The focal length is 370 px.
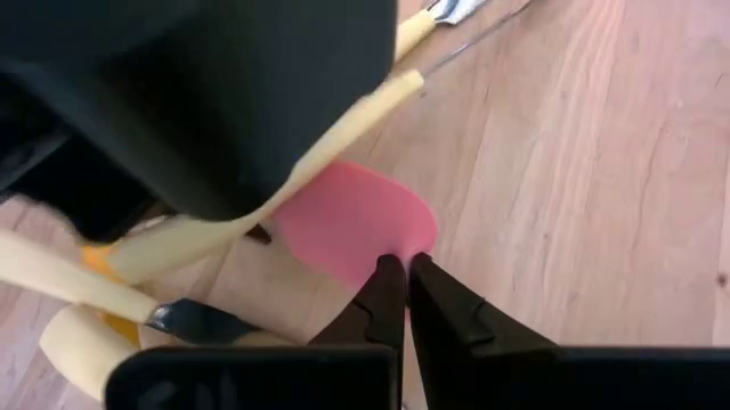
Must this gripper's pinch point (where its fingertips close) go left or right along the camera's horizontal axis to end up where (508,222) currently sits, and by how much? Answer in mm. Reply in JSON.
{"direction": "right", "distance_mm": 51}

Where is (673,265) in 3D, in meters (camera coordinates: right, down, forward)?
(0.122, 0.022, 0.145)

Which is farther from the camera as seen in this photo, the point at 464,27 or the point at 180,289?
the point at 464,27

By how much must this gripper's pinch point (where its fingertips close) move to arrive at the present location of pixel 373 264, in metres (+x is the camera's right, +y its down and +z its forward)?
(-0.009, 0.000, 0.017)

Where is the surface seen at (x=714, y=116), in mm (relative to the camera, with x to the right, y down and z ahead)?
(154, -42, 162)

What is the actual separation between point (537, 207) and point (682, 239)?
0.185 feet

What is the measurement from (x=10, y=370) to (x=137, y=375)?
210mm

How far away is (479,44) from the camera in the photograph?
193 millimetres

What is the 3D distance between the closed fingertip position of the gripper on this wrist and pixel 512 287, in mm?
67

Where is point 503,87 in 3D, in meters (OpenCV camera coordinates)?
(0.068, -0.061, 0.183)

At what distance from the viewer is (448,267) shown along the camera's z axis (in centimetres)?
15.9

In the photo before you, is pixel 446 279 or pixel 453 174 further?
pixel 453 174

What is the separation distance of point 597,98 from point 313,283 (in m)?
0.159

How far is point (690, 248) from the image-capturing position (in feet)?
0.481

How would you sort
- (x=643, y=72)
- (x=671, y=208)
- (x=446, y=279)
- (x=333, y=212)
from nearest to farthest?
(x=446, y=279) < (x=333, y=212) < (x=671, y=208) < (x=643, y=72)

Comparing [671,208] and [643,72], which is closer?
[671,208]

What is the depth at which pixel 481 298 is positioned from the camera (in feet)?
0.247

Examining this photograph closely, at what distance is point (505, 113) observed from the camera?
0.585 feet

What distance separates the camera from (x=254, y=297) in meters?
0.166

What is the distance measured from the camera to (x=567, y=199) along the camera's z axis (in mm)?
160

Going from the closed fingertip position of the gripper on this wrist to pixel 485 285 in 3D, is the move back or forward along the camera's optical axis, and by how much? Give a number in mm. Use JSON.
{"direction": "forward", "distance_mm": 45}

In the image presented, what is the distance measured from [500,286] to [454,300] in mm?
88

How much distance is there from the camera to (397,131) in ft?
0.604

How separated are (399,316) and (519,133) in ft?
0.447

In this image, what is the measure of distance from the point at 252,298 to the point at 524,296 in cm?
11.7

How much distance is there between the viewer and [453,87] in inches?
7.40

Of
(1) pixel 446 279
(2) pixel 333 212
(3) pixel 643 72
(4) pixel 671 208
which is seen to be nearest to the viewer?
(1) pixel 446 279
